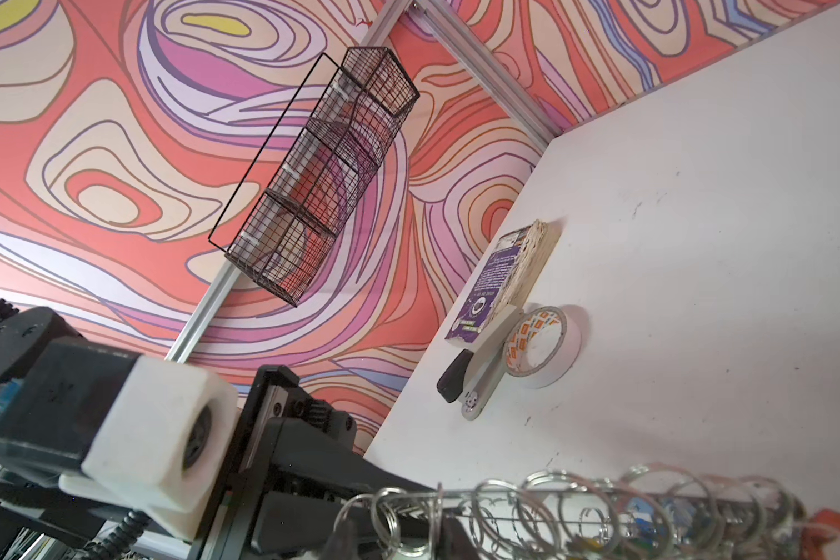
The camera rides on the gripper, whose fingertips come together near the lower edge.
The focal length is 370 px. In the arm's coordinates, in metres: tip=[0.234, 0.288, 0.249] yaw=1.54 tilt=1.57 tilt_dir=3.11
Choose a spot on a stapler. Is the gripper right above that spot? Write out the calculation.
Stapler: pixel (481, 363)
Spot straight below the gripper: below the picture
Error right in the picture: about -0.059 m
Error up in the picture: about 0.342 m
Picture right, in the arm's axes = (cos(yaw), sin(yaw)) = (cos(1.54), sin(1.54)) = (0.031, 1.000)
Picture up, in the arm's axes = (-sin(yaw), cos(yaw)) = (-1.000, 0.031)
Move = error right * picture right + error up * picture up = -0.059 * (0.031, 1.000) + 0.342 * (-1.000, 0.031) = (-0.344, -0.048) m
Target = tip + move = (0.234, 0.288) + (-0.344, -0.048) = (-0.110, 0.240) m
Length of the move = sqrt((-0.344)^2 + (-0.048)^2) = 0.347 m
Lined up (within 0.02 m)? 0.347 >= 0.02, so no
